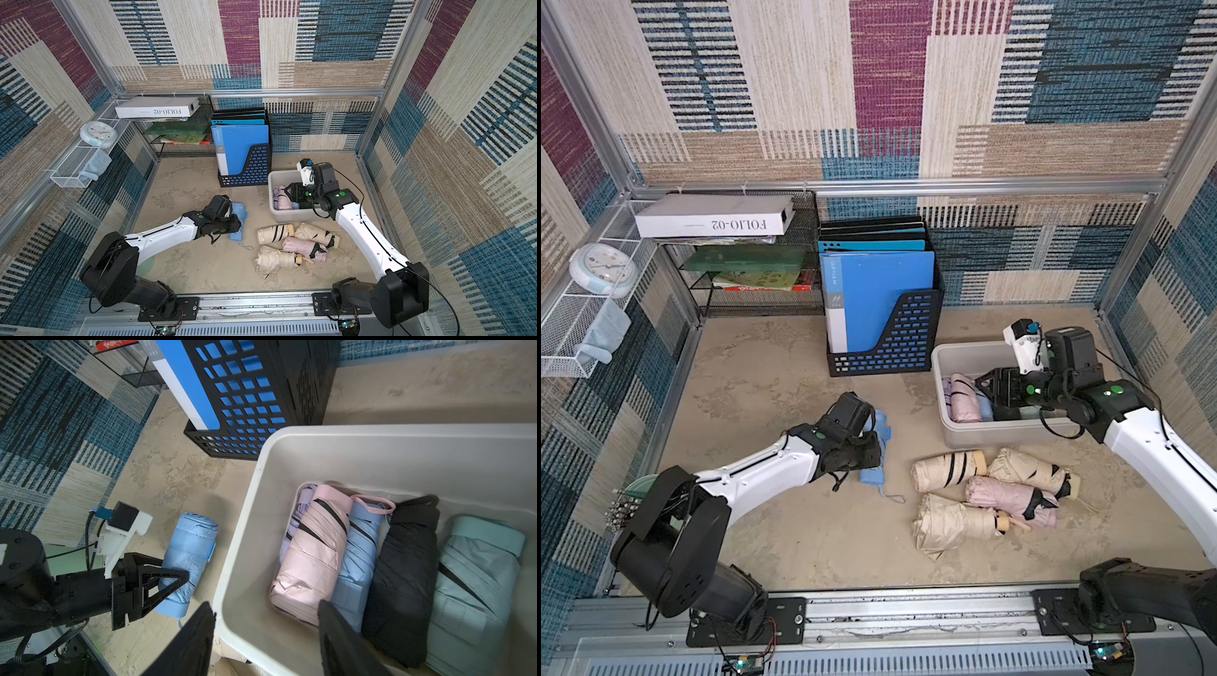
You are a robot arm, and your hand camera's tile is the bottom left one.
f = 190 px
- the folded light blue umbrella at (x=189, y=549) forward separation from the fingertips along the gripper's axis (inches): 7
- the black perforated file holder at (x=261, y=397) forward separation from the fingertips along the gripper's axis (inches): 8
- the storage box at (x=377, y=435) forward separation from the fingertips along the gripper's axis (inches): 5
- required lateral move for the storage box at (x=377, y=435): right
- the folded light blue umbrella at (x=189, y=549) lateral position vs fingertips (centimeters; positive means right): -13
